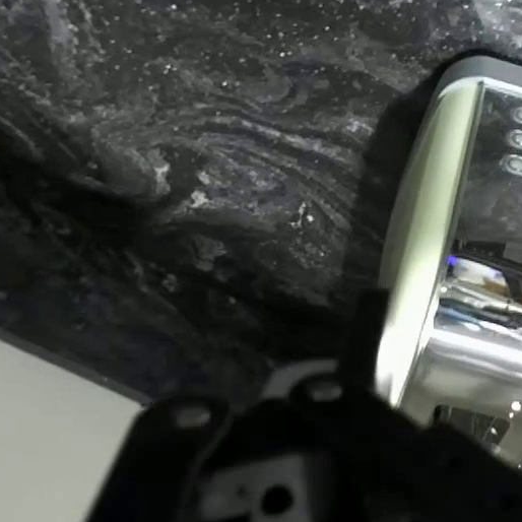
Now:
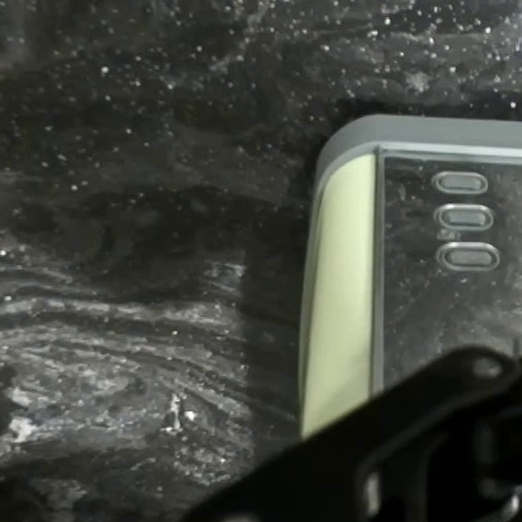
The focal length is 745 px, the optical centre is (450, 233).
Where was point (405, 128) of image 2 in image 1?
[503, 71]
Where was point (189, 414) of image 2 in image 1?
[309, 217]
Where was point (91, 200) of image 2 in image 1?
[290, 65]
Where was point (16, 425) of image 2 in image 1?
[195, 195]
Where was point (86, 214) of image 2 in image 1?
[284, 73]
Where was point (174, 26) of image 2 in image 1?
out of view
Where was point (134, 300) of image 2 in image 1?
[297, 133]
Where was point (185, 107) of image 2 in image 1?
[366, 22]
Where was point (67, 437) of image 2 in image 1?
[225, 211]
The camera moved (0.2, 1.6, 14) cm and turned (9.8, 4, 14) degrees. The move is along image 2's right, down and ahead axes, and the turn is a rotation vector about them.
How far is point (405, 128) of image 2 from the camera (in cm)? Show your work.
Same point in image 1: (503, 71)
Lens distortion: small
Corrected for the turn = (503, 71) rotated by (-9.8, -4, -14) degrees = (426, 198)
Parallax in y = 198 − 128 = 70 px
Pixels from centre = 198 − 233 = -35 px
Depth = (focal length × move down − pixels from centre × move ahead) / parallax = (745 × 1.6 − (-35) × 14) / 70 = (1192 − (-490)) / 70 = 1682 / 70 = 24.0 cm
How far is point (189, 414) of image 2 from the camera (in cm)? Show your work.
Same point in image 1: (309, 217)
Lens distortion: small
Corrected for the turn = (309, 217) rotated by (-9.8, -4, -14) degrees = (268, 387)
Parallax in x = 268 − 189 = 79 px
Pixels from centre = 268 − 450 = -182 px
Depth = (focal length × move right − pixels from centre × move ahead) / parallax = (745 × 0.2 − (-182) × 14) / 79 = (149 − (-2548)) / 79 = 2697 / 79 = 34.1 cm
